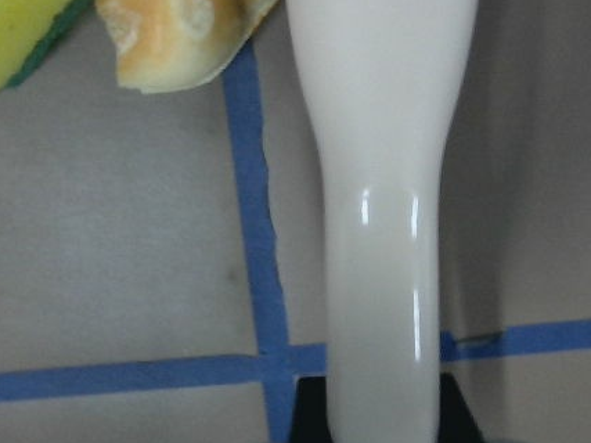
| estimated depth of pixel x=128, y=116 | 17.9 centimeters |
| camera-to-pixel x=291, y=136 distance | 18.0 centimeters |
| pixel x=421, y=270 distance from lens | 12.2 centimeters |
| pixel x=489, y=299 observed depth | 19.2 centimeters |
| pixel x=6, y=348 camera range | 20.1 centimeters |
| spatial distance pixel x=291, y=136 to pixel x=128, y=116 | 4.6 centimeters |
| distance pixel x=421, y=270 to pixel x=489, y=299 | 7.9 centimeters |
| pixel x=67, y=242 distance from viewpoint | 19.1 centimeters |
